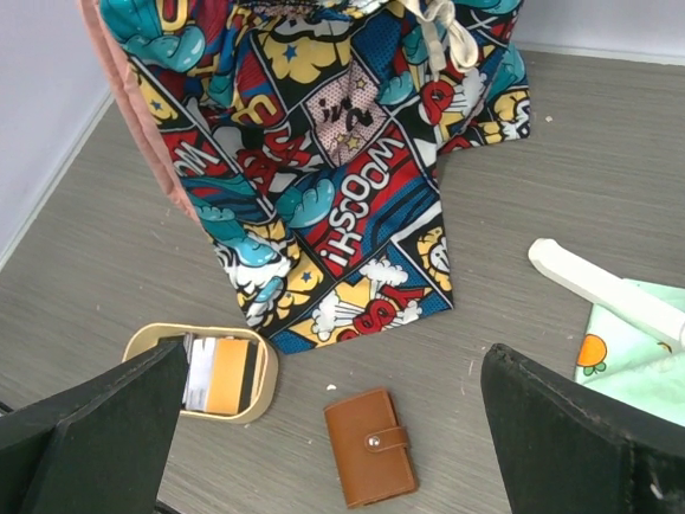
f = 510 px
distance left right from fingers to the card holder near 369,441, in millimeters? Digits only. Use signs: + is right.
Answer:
+32
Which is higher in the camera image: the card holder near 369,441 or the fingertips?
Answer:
the fingertips
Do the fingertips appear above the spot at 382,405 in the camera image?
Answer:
yes
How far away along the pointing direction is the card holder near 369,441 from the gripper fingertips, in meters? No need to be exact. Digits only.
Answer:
0.13
